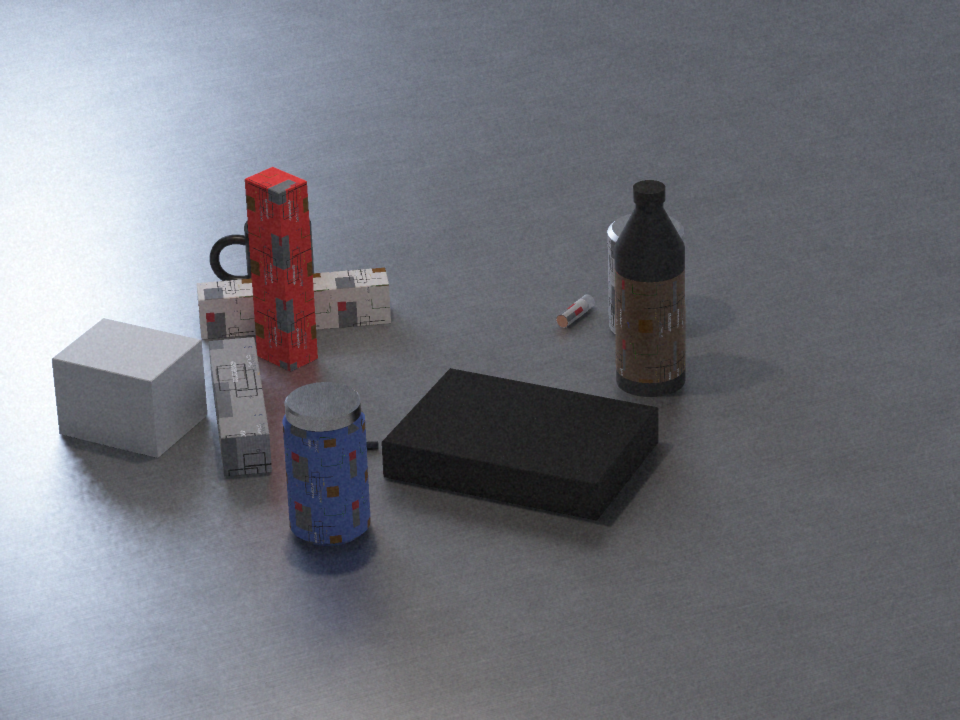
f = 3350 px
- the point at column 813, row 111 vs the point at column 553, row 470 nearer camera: The point at column 553, row 470
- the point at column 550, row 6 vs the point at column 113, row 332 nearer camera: The point at column 113, row 332
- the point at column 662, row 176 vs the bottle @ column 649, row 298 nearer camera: The bottle @ column 649, row 298
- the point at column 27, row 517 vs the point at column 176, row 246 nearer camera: The point at column 27, row 517
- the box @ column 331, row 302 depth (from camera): 10.8 feet
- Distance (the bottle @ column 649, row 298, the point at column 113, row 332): 1.6 feet
